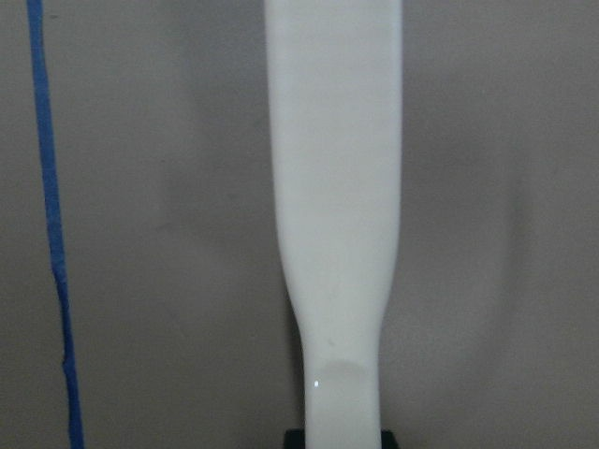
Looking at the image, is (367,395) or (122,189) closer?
(367,395)

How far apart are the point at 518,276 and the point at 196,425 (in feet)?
0.75

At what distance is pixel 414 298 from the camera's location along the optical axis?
0.27 m

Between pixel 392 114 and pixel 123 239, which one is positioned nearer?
pixel 392 114

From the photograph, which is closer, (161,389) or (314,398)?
(314,398)

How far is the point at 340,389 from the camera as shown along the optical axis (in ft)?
0.45

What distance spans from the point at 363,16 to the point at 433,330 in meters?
0.21

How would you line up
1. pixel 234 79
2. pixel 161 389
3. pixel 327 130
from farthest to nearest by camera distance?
pixel 161 389
pixel 234 79
pixel 327 130

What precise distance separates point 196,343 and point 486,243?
0.20 metres

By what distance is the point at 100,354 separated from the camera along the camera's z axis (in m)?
0.29

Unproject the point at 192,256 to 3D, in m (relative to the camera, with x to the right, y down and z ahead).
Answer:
(-0.069, 0.022, 0.276)

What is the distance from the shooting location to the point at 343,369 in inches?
5.34

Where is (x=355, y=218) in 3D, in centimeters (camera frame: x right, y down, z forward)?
(1.6, -0.1, 13.1)

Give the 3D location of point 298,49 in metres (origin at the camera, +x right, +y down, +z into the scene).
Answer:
(-0.001, -0.051, 0.127)

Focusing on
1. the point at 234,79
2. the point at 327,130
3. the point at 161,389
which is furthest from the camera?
the point at 161,389

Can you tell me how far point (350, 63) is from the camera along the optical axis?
0.415 feet

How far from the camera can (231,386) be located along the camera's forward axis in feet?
0.93

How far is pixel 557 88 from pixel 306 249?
212 mm

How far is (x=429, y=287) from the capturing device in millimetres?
271

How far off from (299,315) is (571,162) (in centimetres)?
21.3

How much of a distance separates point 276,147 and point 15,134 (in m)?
0.23

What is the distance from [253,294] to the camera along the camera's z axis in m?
0.28

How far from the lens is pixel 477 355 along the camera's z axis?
0.27m
